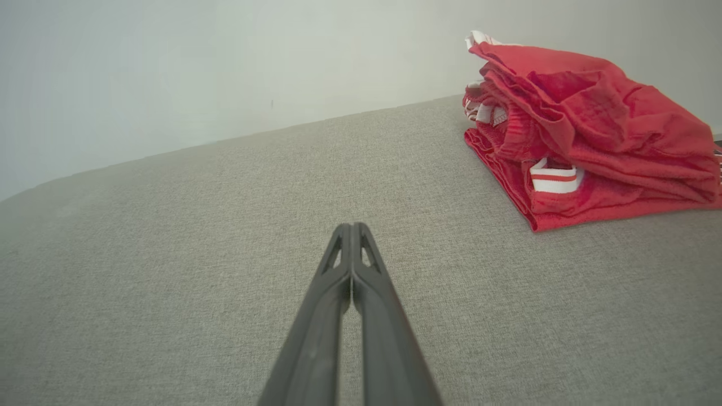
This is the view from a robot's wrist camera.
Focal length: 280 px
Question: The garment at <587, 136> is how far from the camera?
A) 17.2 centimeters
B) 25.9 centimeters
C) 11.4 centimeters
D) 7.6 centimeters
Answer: A

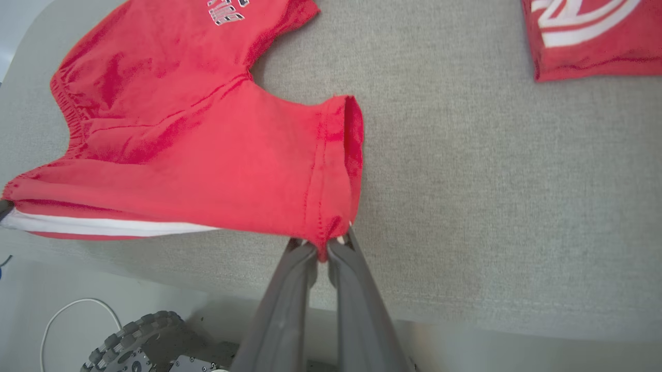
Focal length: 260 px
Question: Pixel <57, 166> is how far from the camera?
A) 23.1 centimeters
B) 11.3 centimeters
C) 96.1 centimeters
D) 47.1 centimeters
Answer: A

